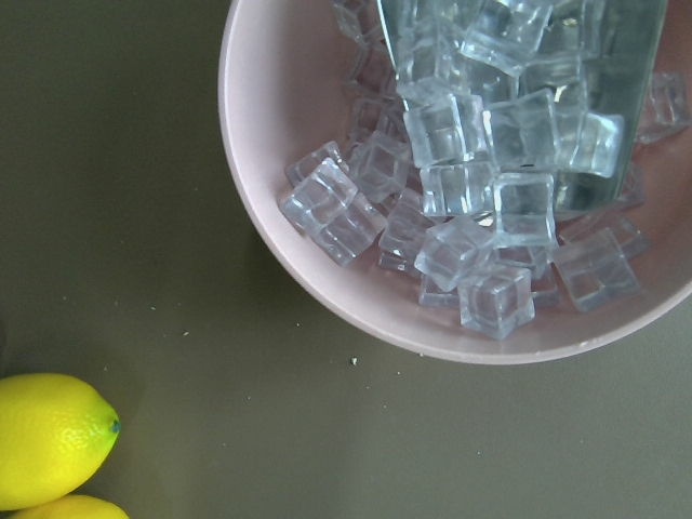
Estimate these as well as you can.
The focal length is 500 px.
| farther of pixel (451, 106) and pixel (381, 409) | pixel (381, 409) |
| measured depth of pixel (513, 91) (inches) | 7.7 |
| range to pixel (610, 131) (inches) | 7.3 |
